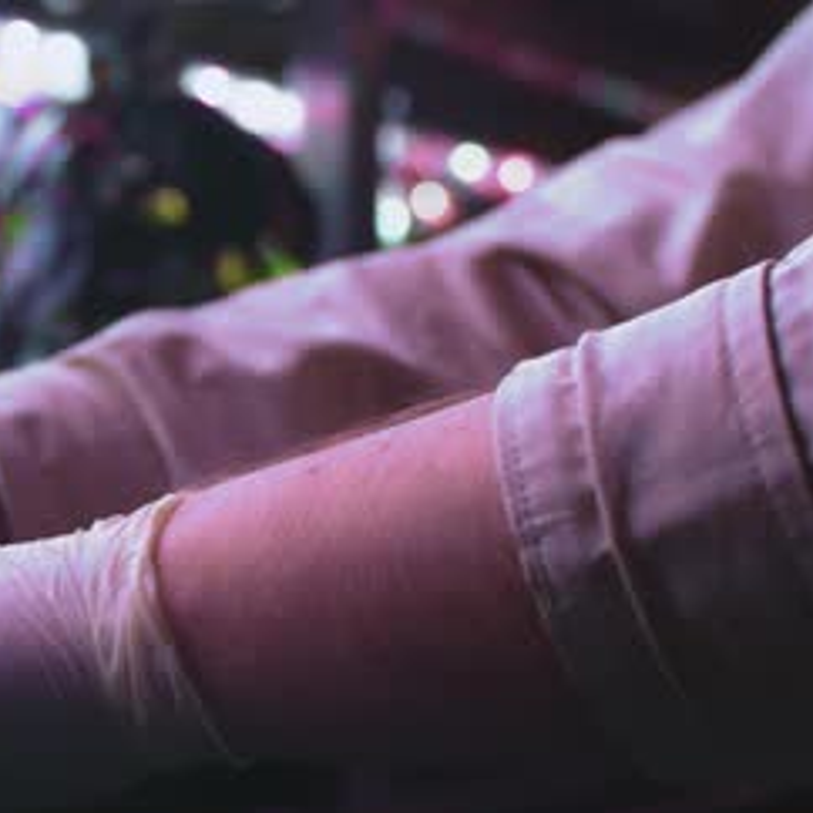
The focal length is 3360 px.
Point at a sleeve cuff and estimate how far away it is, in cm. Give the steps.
Position in the image: (697, 555)
Edge pixels: (589, 340), (811, 777)
Apparent span = √((811 - 589)² + (777 - 340)²) = 490 px
Physical span ≈ 10.3 cm
Distance from the camera = focal length · physical span / apparent span = 3360 · 10.3 / 490 = 70.6 cm
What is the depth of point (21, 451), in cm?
99.5
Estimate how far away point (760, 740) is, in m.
0.720
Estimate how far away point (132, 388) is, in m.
1.022
